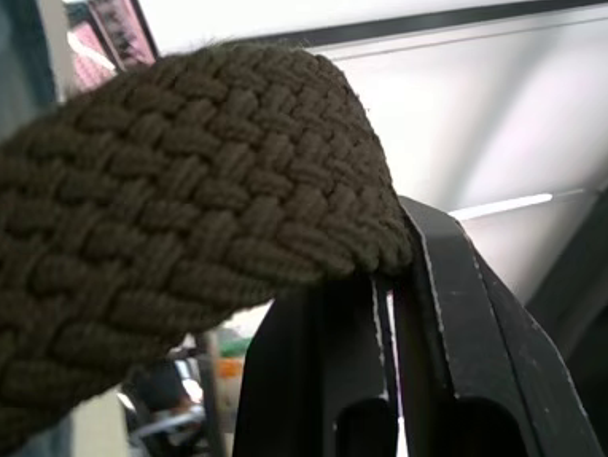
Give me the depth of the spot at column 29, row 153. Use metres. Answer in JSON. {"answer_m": 0.064}
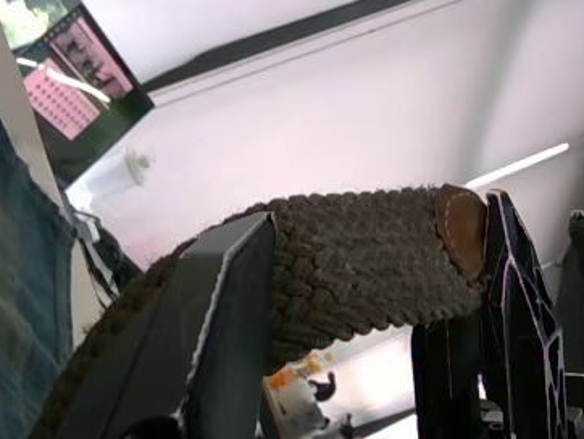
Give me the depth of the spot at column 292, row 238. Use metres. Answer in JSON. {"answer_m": 0.108}
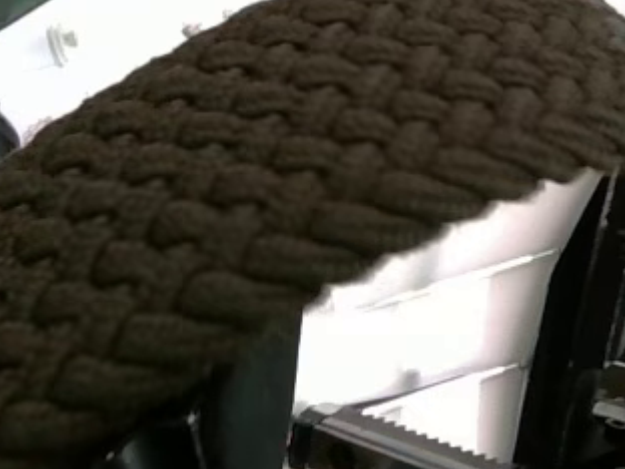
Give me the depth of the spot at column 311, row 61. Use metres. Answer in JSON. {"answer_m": 0.069}
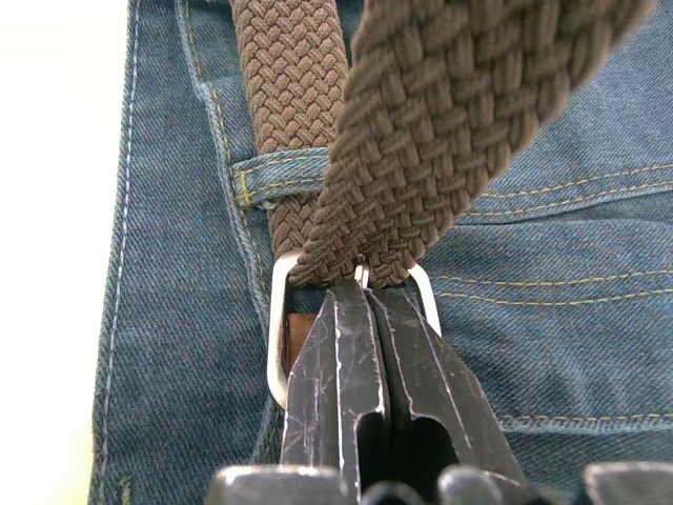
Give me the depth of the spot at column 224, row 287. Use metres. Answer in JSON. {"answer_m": 0.107}
